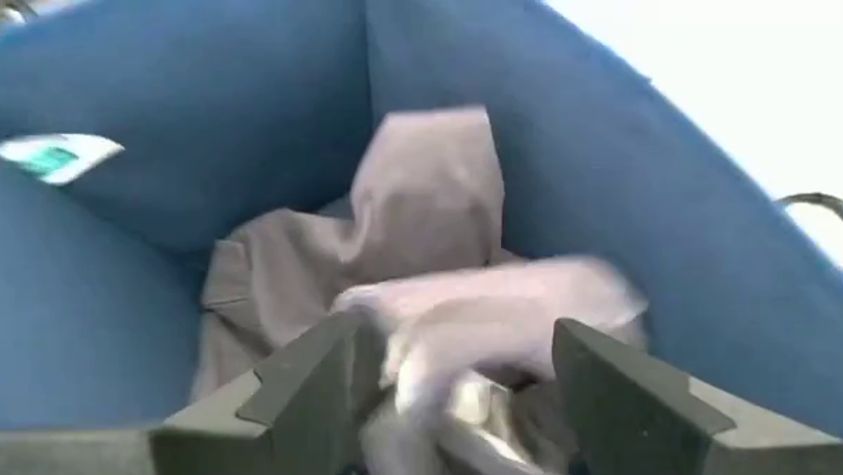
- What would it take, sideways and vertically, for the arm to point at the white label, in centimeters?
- left by 20.1 cm; up by 2.2 cm
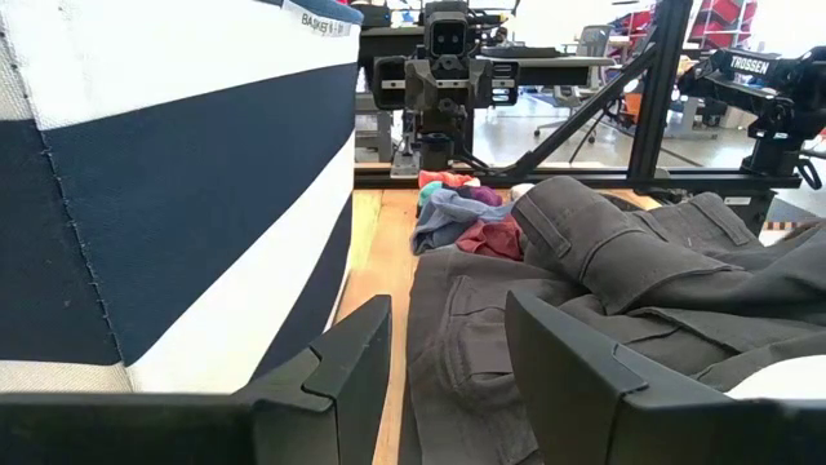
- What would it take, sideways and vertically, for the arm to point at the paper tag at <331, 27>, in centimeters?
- left by 6.5 cm; up by 9.0 cm
